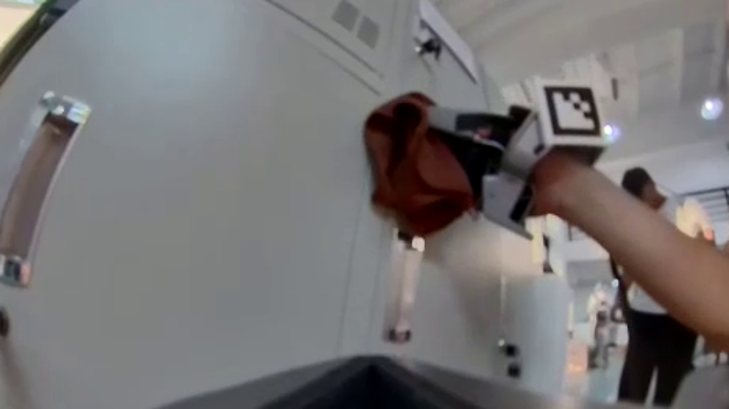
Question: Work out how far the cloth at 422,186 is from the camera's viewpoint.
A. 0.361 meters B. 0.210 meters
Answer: B

